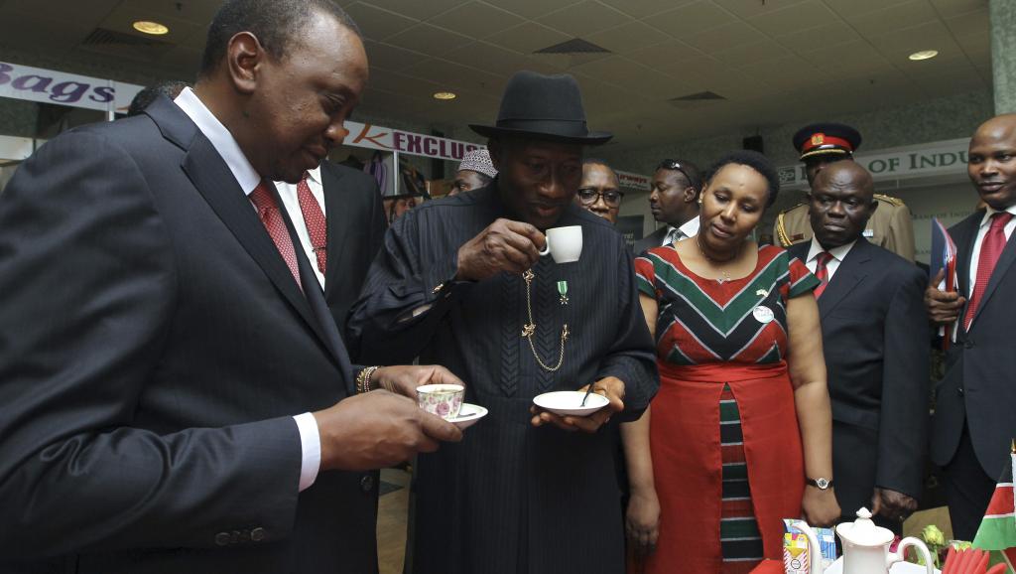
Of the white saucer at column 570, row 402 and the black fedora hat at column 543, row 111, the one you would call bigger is the black fedora hat.
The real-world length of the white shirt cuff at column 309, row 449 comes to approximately 0.3 feet.
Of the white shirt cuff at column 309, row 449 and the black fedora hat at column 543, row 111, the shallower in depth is the white shirt cuff.
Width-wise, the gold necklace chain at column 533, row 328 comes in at 0.3 feet.
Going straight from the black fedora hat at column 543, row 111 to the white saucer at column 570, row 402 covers 1.9 feet.
